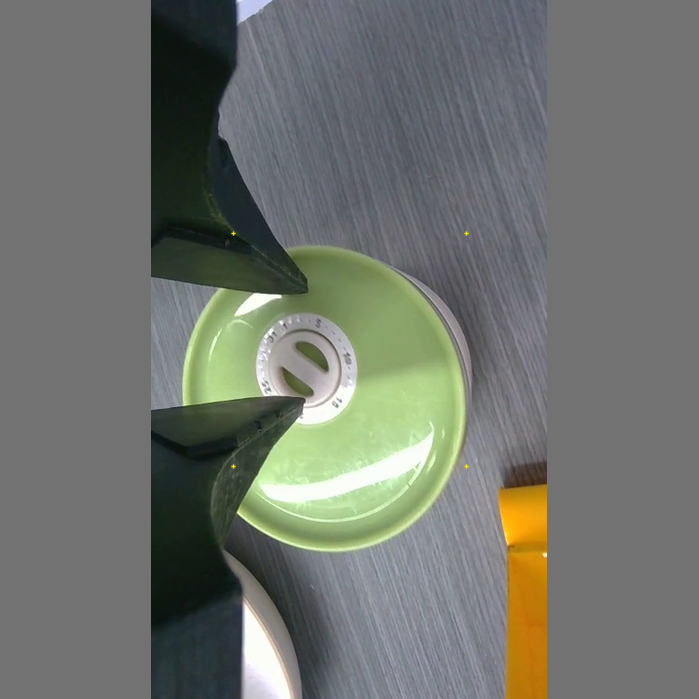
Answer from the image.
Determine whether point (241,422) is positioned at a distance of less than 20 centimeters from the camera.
Yes.
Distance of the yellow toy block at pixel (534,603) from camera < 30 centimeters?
Yes.
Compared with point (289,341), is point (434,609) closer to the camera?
No.
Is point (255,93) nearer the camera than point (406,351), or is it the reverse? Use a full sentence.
Weighing point (255,93) against point (406,351) for camera distance, the nearer is point (406,351).
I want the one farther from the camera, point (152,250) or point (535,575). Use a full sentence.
Between point (152,250) and point (535,575), the one lying at greater depth is point (535,575).
